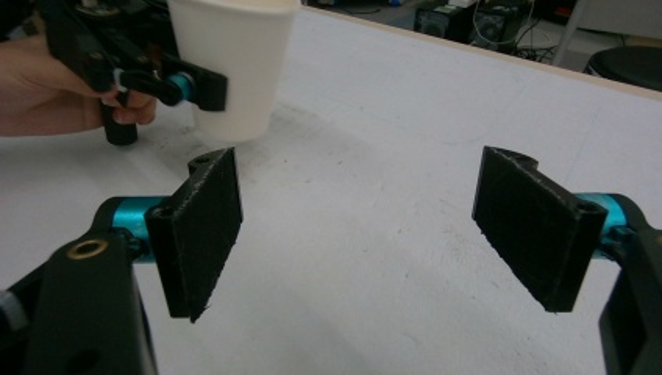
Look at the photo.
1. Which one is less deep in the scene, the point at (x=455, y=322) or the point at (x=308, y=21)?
The point at (x=455, y=322) is in front.
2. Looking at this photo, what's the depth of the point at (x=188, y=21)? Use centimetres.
About 19.0 centimeters from the camera.
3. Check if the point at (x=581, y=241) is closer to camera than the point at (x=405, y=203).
yes
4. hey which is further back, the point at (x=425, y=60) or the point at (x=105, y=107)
The point at (x=425, y=60) is further away.
